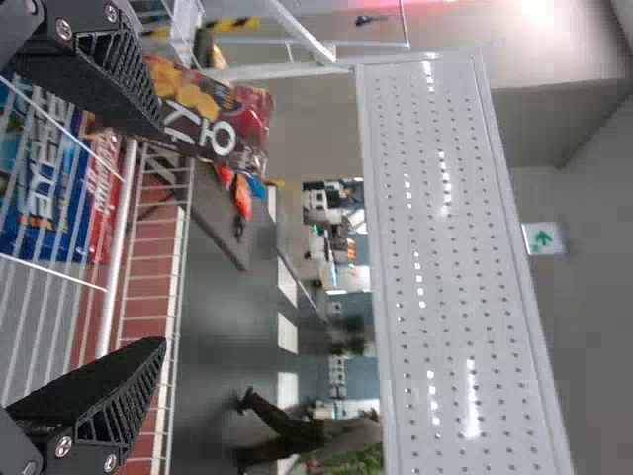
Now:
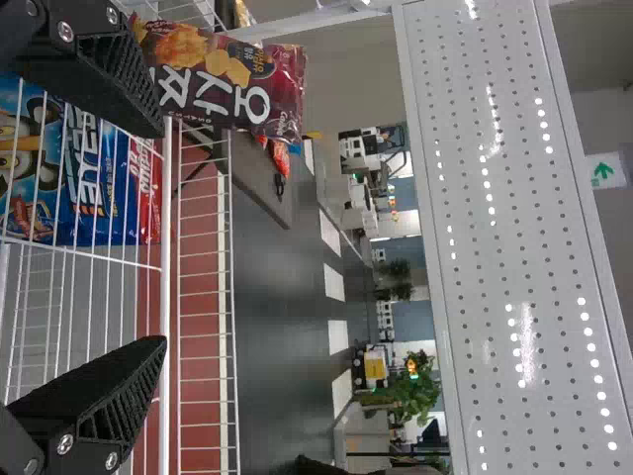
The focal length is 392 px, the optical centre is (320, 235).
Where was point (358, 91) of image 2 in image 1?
[324, 145]
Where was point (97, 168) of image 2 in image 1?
[52, 182]
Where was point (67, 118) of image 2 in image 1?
[27, 129]
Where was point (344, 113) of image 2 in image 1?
[309, 164]
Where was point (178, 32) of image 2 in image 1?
[154, 63]
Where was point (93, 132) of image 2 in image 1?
[53, 146]
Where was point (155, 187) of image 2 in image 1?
[111, 207]
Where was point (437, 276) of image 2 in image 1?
[382, 311]
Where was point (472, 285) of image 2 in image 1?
[414, 321]
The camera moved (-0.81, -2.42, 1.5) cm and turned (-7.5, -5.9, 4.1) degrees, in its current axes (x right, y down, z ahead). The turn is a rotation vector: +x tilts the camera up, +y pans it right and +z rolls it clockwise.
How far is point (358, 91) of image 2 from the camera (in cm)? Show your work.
Match in image 1: (324, 145)
Lens distortion: small
Corrected for the turn = (324, 145) rotated by (7.5, 5.9, -4.1) degrees = (357, 87)
Shift in y = 87 − 91 = -4 px, too small to triangulate
Depth by eye ≈ 217.2 cm
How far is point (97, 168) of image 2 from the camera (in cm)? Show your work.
Match in image 1: (52, 182)
Lens distortion: small
Corrected for the turn = (52, 182) rotated by (7.5, 5.9, -4.1) degrees = (98, 151)
Shift in y = 151 − 168 = -17 px
Pixels from centre = 151 − 235 = -84 px
Depth = (focal length × move down − pixels from centre × move ahead) ÷ shift = (392 × (-2.42) − (-84) × 1.5) ÷ (-17) = (-948.64 − (-126)) ÷ (-17) = -822.64 ÷ (-17) = 48.4 cm
